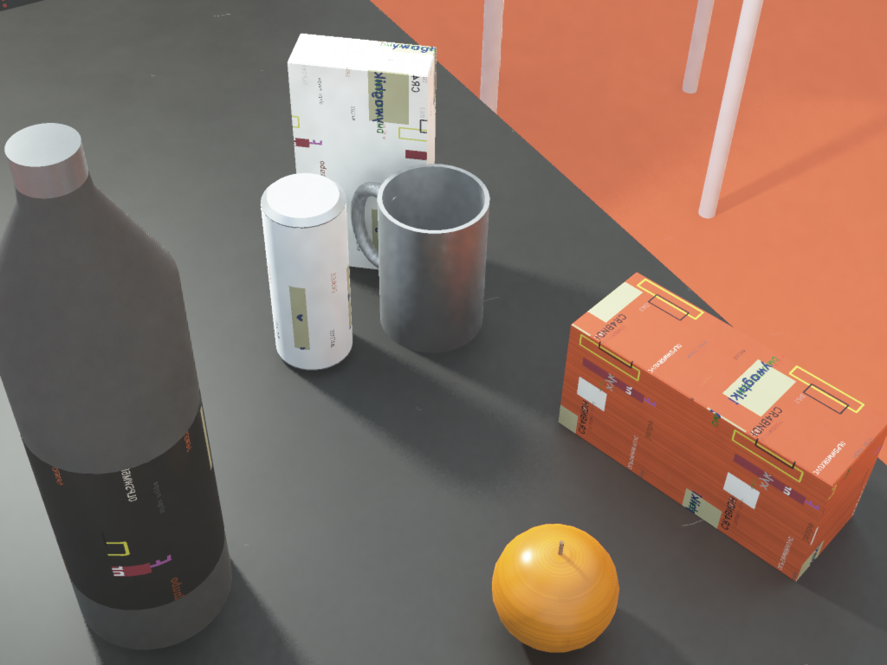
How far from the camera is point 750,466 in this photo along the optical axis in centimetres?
69.0

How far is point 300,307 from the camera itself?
78.5 cm

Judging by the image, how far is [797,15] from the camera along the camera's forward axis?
253.6cm

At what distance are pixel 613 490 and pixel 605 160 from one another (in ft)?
4.803

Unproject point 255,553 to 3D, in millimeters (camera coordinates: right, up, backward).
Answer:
(-112, -132, -722)

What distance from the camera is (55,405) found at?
0.534 m

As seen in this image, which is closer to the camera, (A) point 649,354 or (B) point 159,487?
(B) point 159,487

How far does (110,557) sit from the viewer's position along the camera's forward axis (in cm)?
61.3

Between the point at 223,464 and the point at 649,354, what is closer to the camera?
the point at 649,354

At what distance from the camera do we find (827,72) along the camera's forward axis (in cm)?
237.9

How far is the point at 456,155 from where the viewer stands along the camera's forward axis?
1012mm

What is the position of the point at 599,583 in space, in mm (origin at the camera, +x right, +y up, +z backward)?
(83, -134, -645)

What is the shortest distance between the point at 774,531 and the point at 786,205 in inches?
57.65

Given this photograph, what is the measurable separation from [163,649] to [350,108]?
1.199 ft

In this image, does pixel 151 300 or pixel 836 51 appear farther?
pixel 836 51

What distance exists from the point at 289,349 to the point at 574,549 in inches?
10.34

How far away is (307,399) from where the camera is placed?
2.663ft
